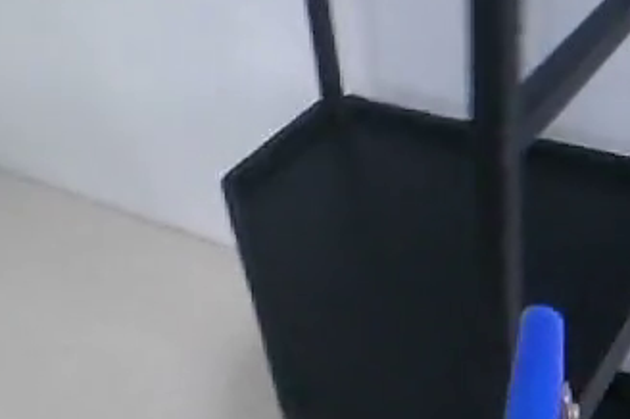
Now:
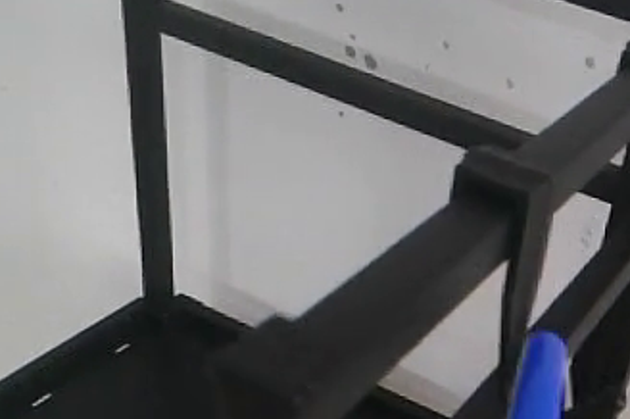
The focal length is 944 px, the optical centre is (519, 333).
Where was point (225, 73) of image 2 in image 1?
out of view
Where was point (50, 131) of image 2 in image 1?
out of view
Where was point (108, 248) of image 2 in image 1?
[283, 77]
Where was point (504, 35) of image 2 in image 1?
out of view
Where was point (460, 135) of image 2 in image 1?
out of view
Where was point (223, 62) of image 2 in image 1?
out of view
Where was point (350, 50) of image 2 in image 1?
out of view
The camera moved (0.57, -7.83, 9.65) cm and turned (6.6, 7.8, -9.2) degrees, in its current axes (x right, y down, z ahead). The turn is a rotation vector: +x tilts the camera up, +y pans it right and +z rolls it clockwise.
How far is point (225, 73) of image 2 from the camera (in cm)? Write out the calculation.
Same point in image 1: out of view, so can't triangulate
Depth ≈ 39.6 cm
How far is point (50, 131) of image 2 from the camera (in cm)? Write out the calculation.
Same point in image 1: out of view, so can't triangulate
Depth ≈ 47.6 cm
